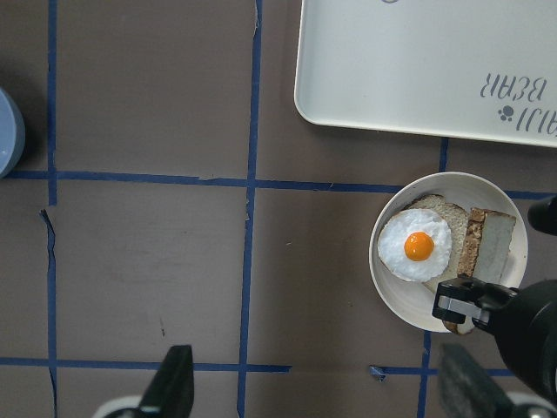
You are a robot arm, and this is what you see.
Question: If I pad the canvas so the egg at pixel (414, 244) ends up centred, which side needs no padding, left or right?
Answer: left

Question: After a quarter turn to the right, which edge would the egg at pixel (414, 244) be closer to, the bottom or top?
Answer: bottom

